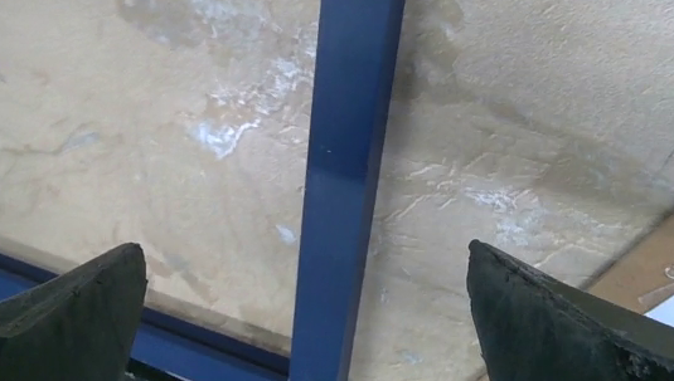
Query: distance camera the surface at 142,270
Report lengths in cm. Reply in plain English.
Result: In this image, the depth of the surface at 142,270 is roughly 15 cm.
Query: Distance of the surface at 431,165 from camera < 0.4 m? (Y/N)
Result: Y.
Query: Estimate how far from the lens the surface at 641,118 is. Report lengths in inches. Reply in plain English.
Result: In this image, the depth of the surface at 641,118 is roughly 6 in.
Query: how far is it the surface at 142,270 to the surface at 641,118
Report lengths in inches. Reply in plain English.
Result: Measured in 3D, the distance from the surface at 142,270 to the surface at 641,118 is 6 in.
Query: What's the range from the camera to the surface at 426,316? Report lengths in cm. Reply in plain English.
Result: The estimated depth of the surface at 426,316 from the camera is 21 cm.
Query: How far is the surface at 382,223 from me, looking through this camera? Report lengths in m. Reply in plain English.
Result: The estimated depth of the surface at 382,223 from the camera is 0.20 m.
